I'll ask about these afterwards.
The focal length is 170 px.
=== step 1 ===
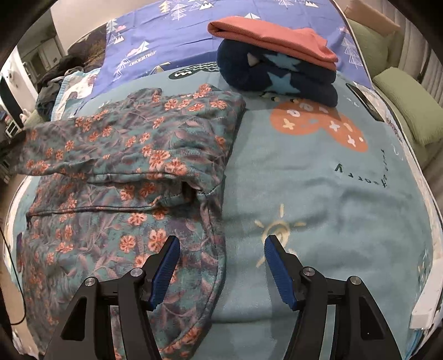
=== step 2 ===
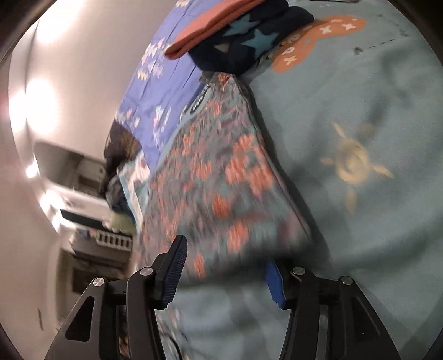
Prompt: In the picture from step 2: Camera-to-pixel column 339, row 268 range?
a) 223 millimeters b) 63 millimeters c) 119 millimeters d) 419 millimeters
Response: b

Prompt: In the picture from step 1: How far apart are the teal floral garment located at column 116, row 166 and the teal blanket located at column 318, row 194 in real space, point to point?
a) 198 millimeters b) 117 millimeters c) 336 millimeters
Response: a

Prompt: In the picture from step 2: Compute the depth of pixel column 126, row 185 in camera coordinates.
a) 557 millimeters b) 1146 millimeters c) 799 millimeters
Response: b

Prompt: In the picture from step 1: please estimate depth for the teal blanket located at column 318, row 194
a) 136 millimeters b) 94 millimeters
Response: a

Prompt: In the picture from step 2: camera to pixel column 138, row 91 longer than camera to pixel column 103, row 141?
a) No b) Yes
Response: a

